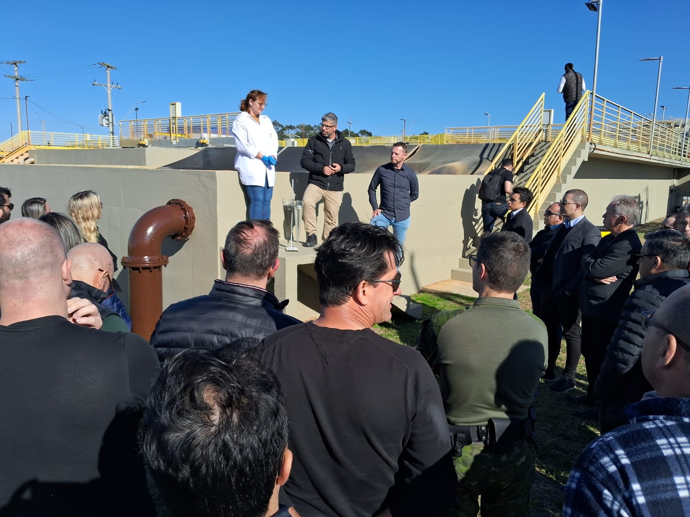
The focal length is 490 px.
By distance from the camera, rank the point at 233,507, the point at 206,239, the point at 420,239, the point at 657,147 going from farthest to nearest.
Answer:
the point at 657,147, the point at 420,239, the point at 206,239, the point at 233,507

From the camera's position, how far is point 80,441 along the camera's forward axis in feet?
5.10

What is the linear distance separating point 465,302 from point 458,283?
1276 millimetres

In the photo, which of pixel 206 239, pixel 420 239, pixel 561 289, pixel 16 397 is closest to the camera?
pixel 16 397

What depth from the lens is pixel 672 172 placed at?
23.8 m

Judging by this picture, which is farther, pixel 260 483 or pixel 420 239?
pixel 420 239

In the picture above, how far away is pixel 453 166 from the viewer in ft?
46.0

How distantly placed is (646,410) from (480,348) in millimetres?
1022

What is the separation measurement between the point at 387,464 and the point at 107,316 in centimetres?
146

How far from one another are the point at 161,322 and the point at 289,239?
12.5 feet

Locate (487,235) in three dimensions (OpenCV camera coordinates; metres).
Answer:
(0.84, -0.14, 2.87)

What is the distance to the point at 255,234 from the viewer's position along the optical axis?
256cm

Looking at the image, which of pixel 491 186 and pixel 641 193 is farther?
pixel 641 193

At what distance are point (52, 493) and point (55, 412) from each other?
0.89ft

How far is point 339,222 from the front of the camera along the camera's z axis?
7.29 meters

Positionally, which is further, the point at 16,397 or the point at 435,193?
the point at 435,193

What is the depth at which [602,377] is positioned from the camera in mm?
3090

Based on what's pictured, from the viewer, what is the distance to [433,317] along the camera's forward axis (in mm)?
2342

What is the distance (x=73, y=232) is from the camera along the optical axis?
152 inches

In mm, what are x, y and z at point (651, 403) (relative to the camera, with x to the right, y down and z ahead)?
(751, 355, 1194)

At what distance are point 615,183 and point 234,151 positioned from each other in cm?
1370

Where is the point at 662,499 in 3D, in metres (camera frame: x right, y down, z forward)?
(0.68, 0.52, 1.04)

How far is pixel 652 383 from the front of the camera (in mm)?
1331
